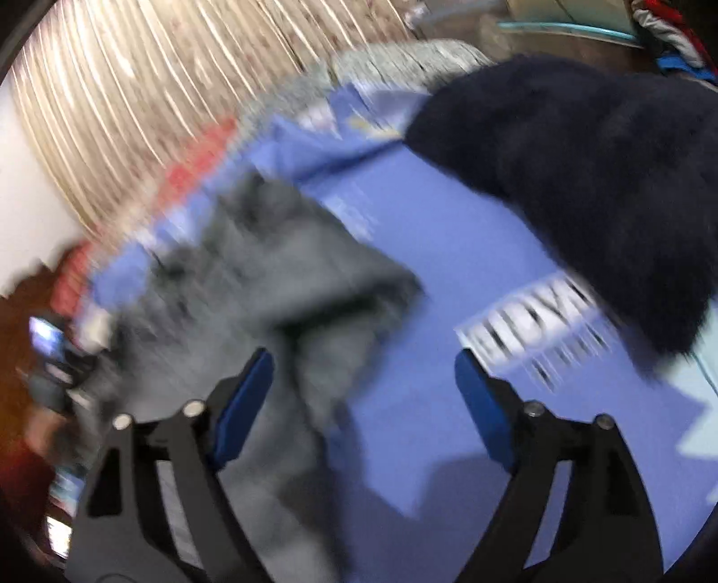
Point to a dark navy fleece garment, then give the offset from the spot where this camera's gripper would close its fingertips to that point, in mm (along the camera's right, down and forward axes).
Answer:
[584,180], offset (149, -106, 2)

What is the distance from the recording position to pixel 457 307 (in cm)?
19.7

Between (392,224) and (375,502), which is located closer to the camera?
(375,502)

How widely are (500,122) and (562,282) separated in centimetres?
16.4

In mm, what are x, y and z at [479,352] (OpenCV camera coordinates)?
(77, 46, 168)

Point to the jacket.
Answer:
[269,278]

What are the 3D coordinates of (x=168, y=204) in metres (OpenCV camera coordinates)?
(-0.471, -0.191, 0.526)

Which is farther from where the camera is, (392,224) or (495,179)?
(392,224)

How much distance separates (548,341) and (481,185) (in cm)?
18.5

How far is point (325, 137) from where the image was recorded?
42.5 cm

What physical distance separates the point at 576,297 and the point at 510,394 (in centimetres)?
12.8

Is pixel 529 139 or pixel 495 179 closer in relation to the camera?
pixel 529 139

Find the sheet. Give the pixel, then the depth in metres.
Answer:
(449, 269), 0.223 metres

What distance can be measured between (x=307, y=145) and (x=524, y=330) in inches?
16.76

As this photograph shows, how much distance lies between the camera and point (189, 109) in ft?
2.904

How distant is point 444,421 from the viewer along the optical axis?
149 mm

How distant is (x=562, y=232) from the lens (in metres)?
0.161

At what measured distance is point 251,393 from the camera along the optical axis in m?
0.087

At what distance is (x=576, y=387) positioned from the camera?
11.9 cm

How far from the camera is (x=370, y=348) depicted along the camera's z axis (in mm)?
198
